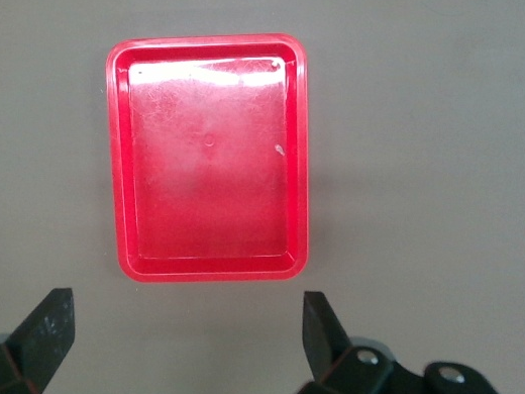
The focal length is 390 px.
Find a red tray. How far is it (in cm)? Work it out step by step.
Pixel: (208, 111)
Opposite edges: (205, 37), (214, 280)
Apparent size = √((214 − 205)² + (280 − 37)²) = 243 px
Real size ≈ 32.8 cm
Depth = focal length × real size / apparent size = 390 × 32.8 / 243 = 52.6 cm
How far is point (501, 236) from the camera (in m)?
0.555
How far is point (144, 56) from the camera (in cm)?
52.9
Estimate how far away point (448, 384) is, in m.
0.093
